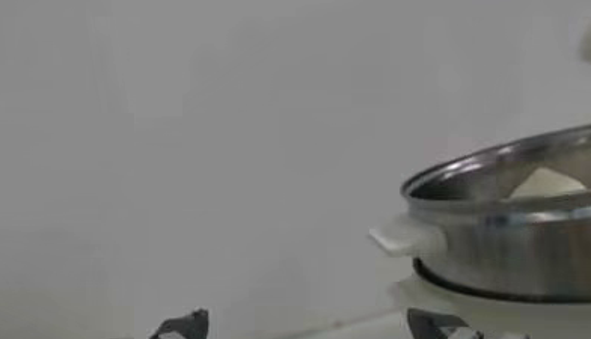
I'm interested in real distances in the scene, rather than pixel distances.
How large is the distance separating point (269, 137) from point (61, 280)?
0.371m

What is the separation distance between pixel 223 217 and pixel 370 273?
232 mm

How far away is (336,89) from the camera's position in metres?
0.708

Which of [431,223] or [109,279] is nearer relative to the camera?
[431,223]

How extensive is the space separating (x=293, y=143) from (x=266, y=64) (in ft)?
0.381

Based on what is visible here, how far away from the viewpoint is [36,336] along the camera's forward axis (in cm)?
71.4

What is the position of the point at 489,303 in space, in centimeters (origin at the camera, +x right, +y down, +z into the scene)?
(13.9, 9.6, 35.4)

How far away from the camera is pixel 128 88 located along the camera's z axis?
0.690 m

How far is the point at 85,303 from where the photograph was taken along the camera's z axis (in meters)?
0.714

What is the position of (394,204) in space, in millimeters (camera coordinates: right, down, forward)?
(143, 52, 730)

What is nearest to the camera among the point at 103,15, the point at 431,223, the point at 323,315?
the point at 431,223

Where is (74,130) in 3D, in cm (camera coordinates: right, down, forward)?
(-31.0, -5.4, 69.0)

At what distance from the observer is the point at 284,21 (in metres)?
0.695

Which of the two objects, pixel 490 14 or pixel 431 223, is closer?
pixel 431 223

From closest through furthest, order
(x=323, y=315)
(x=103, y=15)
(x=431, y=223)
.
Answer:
(x=431, y=223) → (x=103, y=15) → (x=323, y=315)

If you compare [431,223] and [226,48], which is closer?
[431,223]

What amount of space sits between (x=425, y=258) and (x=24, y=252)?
0.580m

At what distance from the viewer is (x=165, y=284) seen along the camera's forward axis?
71.9 cm

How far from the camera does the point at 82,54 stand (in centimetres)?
68.2

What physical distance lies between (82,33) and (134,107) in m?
0.120

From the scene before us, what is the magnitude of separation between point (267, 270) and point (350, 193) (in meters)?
0.166

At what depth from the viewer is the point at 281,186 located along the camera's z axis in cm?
71.6

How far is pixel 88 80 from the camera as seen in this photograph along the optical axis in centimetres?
68.5
